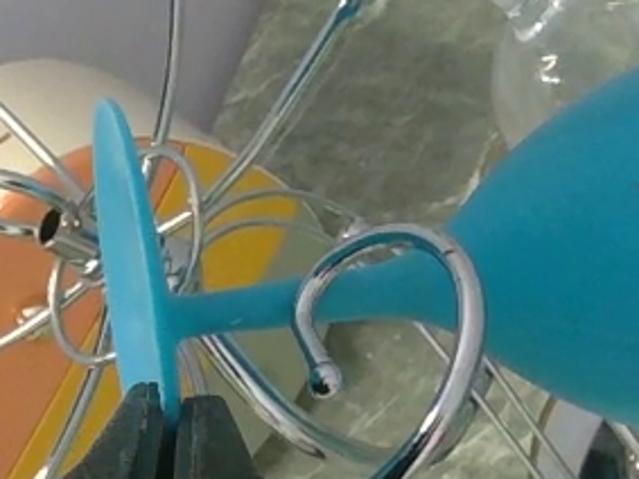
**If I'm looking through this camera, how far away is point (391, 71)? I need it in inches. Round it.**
about 27 in

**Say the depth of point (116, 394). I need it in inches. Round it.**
about 21 in

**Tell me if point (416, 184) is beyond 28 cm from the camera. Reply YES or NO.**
YES

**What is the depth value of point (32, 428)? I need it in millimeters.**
about 510 mm

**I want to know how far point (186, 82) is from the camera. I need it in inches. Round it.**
about 31 in

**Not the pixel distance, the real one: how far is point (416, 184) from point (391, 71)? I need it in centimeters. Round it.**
about 9 cm

